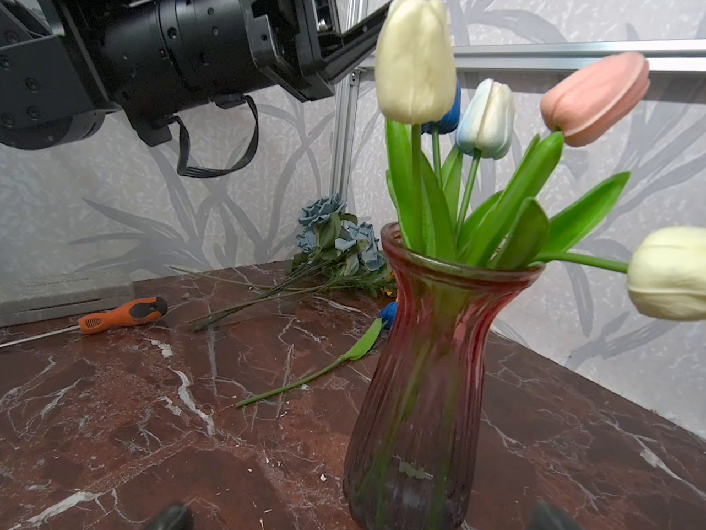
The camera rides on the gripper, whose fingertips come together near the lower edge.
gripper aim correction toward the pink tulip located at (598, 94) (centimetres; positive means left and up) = -12.0, 9.3
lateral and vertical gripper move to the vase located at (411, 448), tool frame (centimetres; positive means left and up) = -3.9, -10.2
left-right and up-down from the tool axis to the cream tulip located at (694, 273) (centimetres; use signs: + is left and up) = -12.9, 3.5
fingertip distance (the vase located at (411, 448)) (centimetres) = 16.2
